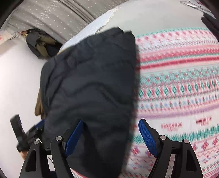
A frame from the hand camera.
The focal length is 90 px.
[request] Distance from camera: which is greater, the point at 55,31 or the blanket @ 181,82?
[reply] the point at 55,31
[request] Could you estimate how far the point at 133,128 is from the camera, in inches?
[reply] 5.8in
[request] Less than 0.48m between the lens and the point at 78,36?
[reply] no
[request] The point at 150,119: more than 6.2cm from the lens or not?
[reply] yes
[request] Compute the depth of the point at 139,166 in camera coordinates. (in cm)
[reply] 10.2cm
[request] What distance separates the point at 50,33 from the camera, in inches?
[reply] 53.6in
